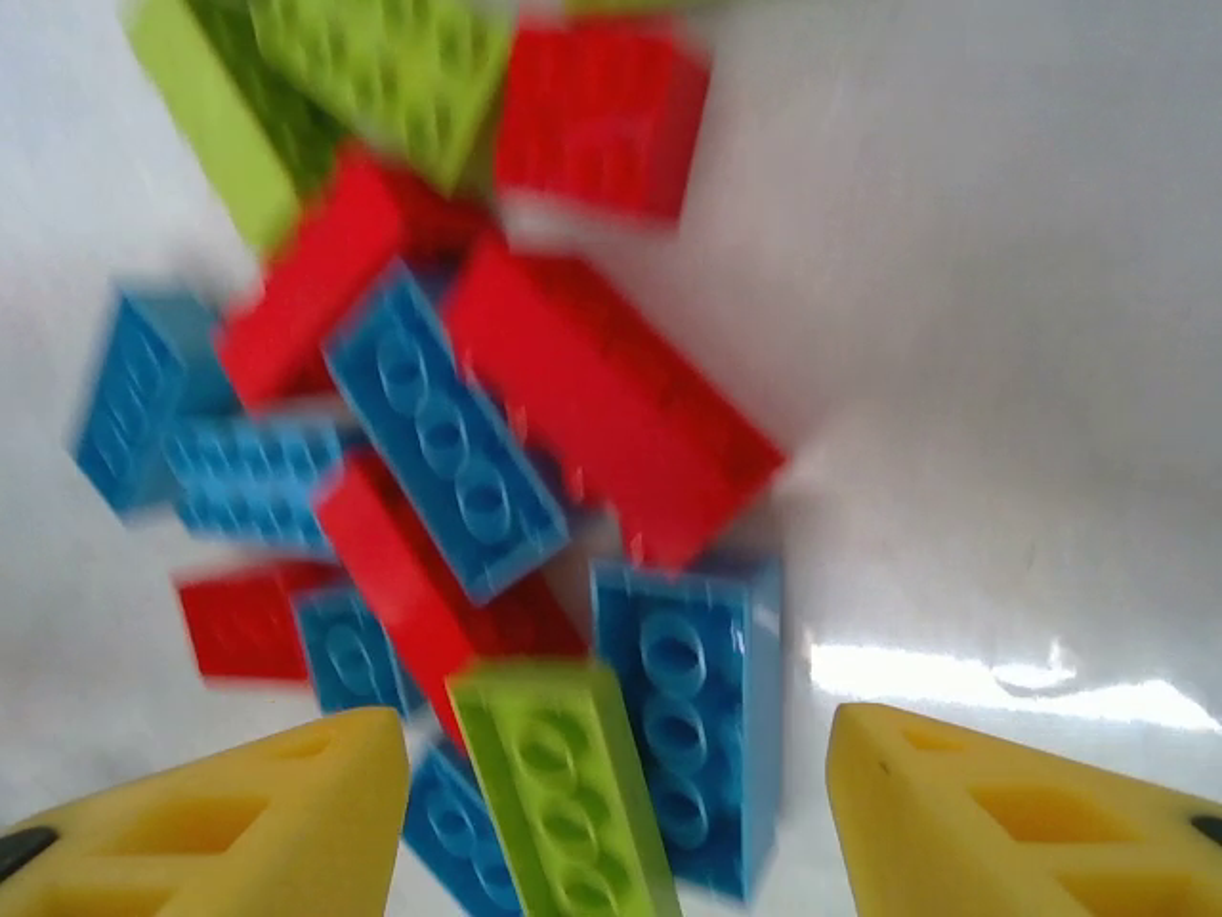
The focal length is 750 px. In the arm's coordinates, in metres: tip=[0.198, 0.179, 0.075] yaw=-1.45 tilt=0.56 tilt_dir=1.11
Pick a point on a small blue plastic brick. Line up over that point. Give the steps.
Small blue plastic brick: at (690, 640)
Going straight down, the gripper lands at: (731, 622)
Gap right in the image ~ -0.007 m
Gap up in the image ~ -0.004 m
Image right, in the arm's axes = (cos(yaw), sin(yaw)) = (cos(-1.45), sin(-1.45)) = (0.121, -0.993)
Image up, in the arm's axes = (-sin(yaw), cos(yaw)) = (0.993, 0.121)
Move = gap right * image right + gap up * image up = -0.007 * (0.121, -0.993) + (-0.004) * (0.993, 0.121) = (-0.005, 0.006) m
Target = tip + move = (0.198, 0.179) + (-0.005, 0.006) = (0.193, 0.185) m
Distance to move = sqrt((-0.005)**2 + 0.006**2) = 0.008 m
Lined up before moving (within 0.02 m)? 0.008 < 0.02, so yes
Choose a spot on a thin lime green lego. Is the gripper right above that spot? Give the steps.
Thin lime green lego: at (545, 725)
Going straight down, the gripper lands at: (731, 622)
Gap right in the image ~ -0.028 m
Gap up in the image ~ -0.019 m
Image right, in the arm's axes = (cos(yaw), sin(yaw)) = (cos(-1.45), sin(-1.45)) = (0.121, -0.993)
Image up, in the arm's axes = (-sin(yaw), cos(yaw)) = (0.993, 0.121)
Move = gap right * image right + gap up * image up = -0.028 * (0.121, -0.993) + (-0.019) * (0.993, 0.121) = (-0.022, 0.026) m
Target = tip + move = (0.198, 0.179) + (-0.022, 0.026) = (0.176, 0.205) m
Distance to move = sqrt((-0.022)**2 + 0.026**2) = 0.034 m
Lined up (within 0.02 m)? 0.034 >= 0.02, so no
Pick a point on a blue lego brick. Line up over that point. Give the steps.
Blue lego brick: at (485, 505)
Going straight down, the gripper lands at: (731, 622)
Gap right in the image ~ -0.054 m
Gap up in the image ~ 0.016 m
Image right, in the arm's axes = (cos(yaw), sin(yaw)) = (cos(-1.45), sin(-1.45)) = (0.121, -0.993)
Image up, in the arm's axes = (-sin(yaw), cos(yaw)) = (0.993, 0.121)
Move = gap right * image right + gap up * image up = -0.054 * (0.121, -0.993) + 0.016 * (0.993, 0.121) = (0.009, 0.056) m
Target = tip + move = (0.198, 0.179) + (0.009, 0.056) = (0.207, 0.235) m
Distance to move = sqrt(0.009**2 + 0.056**2) = 0.057 m
Lined up before moving (within 0.02 m)? 0.057 >= 0.02, so no
